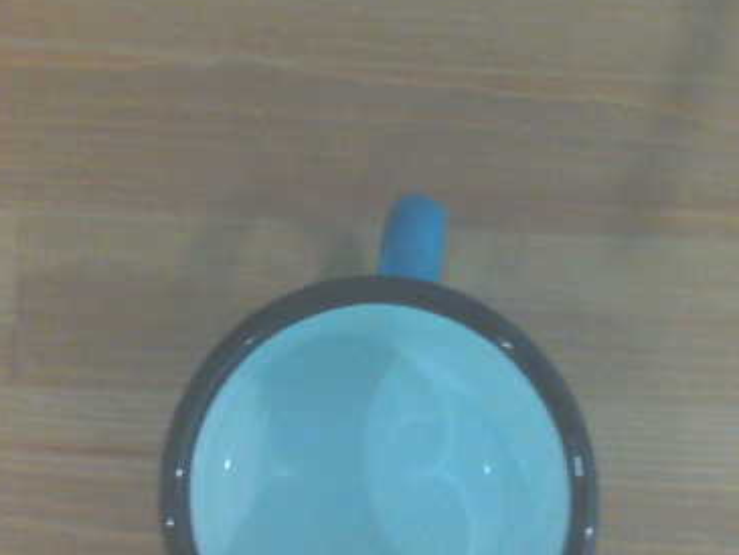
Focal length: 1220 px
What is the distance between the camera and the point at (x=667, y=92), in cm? approximately 35.1 centimeters
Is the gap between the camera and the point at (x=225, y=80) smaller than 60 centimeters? yes
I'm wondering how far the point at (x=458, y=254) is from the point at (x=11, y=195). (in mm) approximately 122 millimeters
